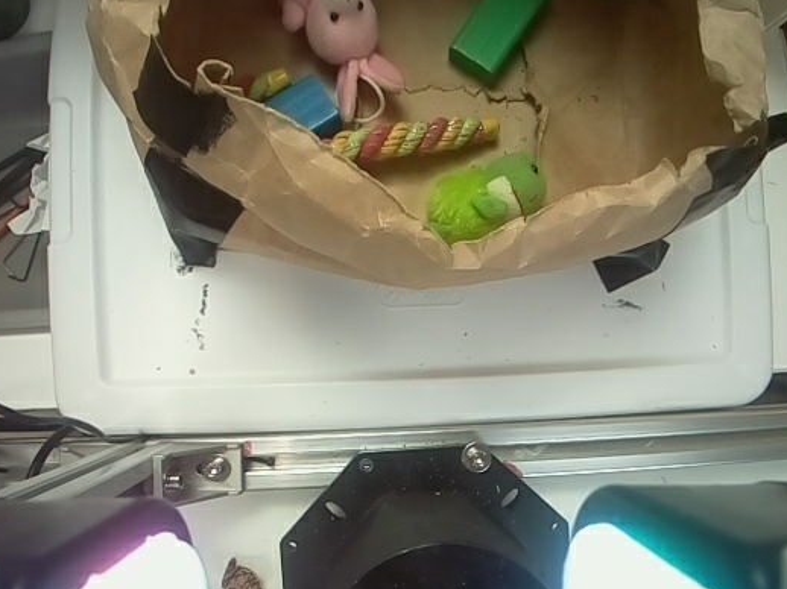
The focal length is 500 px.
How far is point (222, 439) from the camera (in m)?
0.268
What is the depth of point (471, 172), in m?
0.246
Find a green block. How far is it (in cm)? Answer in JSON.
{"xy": [486, 32], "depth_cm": 25.7}
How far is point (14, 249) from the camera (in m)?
0.273
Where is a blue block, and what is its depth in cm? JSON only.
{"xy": [304, 102], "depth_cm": 25.3}
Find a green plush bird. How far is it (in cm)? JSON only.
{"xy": [473, 201], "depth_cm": 23.9}
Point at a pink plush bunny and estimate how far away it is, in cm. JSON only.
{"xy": [341, 17], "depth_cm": 23.2}
